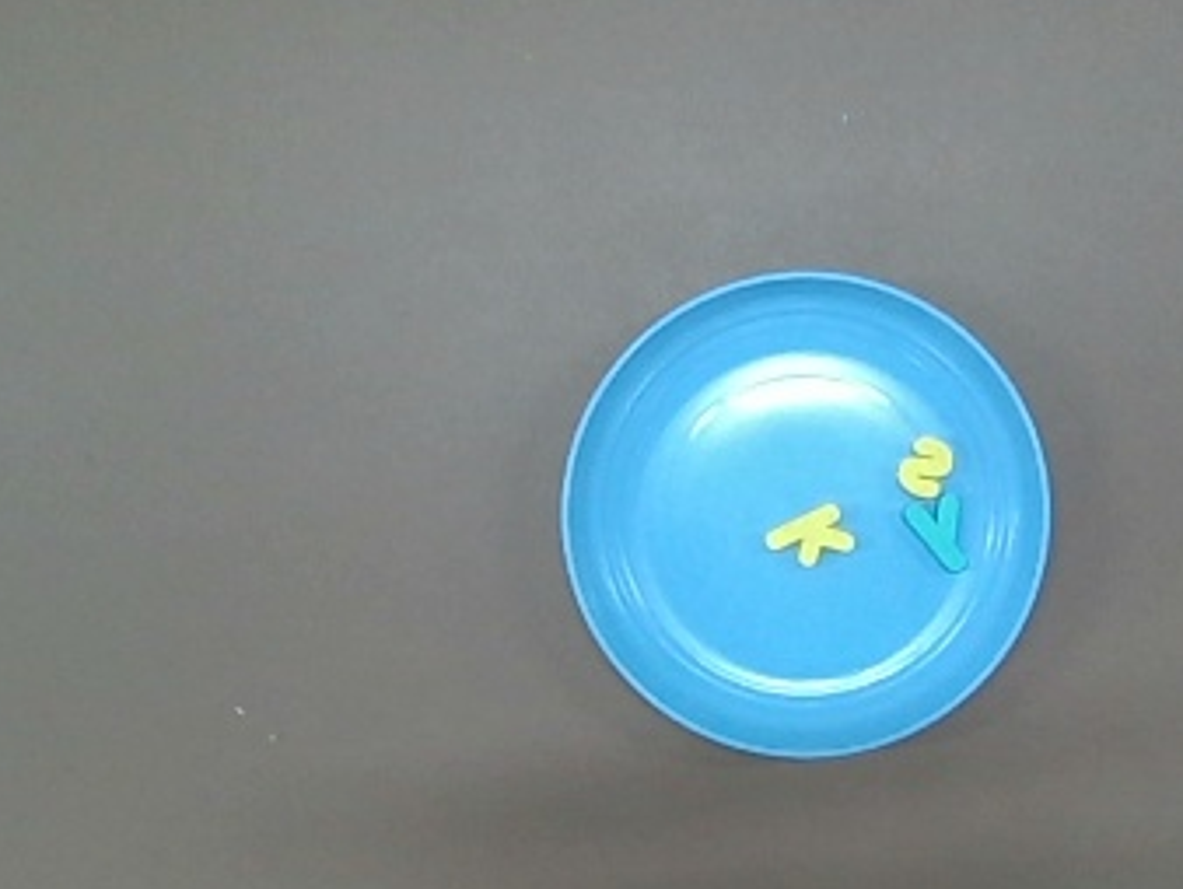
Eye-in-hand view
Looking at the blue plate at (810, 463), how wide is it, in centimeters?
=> roughly 19.6 cm
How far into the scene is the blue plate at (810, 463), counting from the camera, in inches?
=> 22.2 in, roughly.
